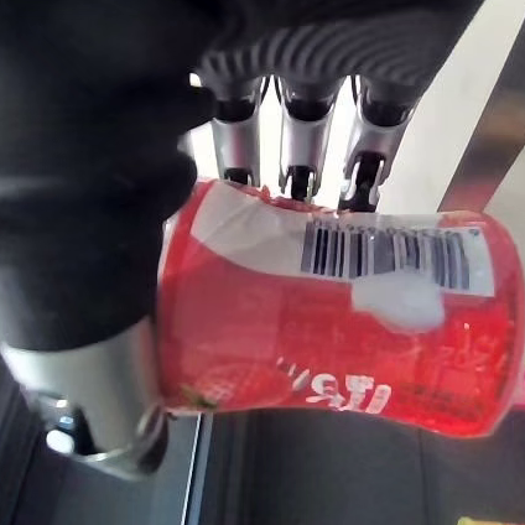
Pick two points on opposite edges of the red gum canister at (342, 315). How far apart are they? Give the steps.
Real size ≈ 4.9 cm
Opposite edges: (332, 409), (353, 213)
Apparent size = √((353 - 332)² + (409 - 213)²) = 197 px
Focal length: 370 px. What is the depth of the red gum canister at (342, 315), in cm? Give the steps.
Depth = focal length · real size / apparent size = 370 · 4.9 / 197 = 9.2 cm
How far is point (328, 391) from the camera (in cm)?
8.6
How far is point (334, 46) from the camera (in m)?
0.070
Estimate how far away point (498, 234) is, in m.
0.094
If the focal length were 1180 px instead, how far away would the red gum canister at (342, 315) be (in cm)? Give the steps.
Depth = focal length · real size / apparent size = 1180 · 4.9 / 197 = 29.4 cm
